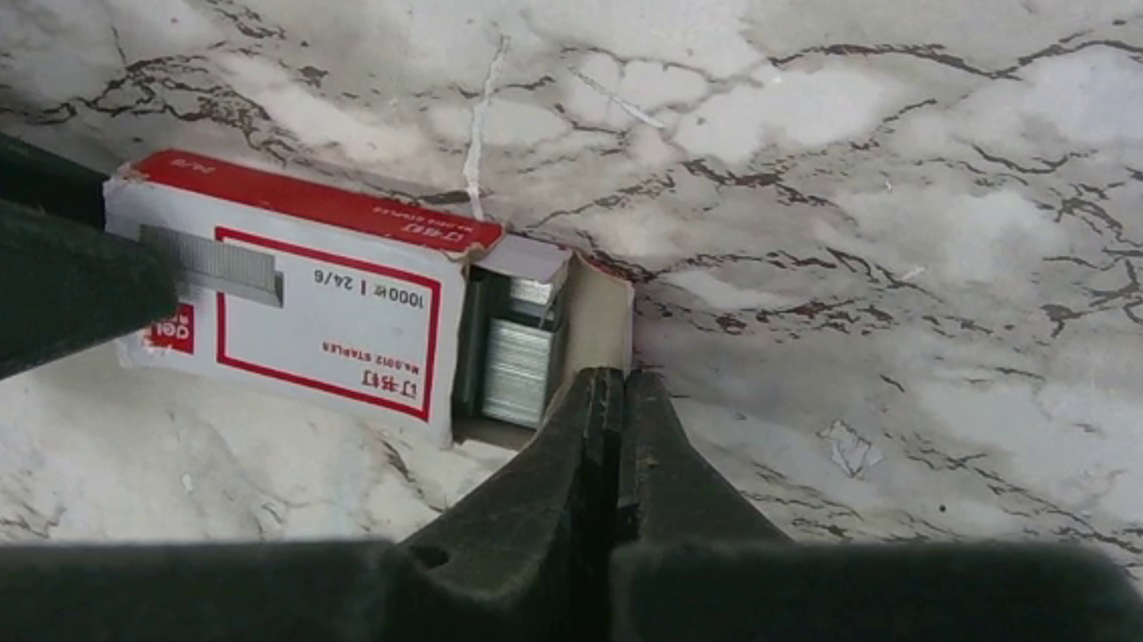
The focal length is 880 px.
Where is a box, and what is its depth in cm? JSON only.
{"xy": [352, 291], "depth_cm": 15.0}
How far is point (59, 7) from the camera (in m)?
0.16
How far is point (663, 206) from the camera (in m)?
0.15
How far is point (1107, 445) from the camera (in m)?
0.15
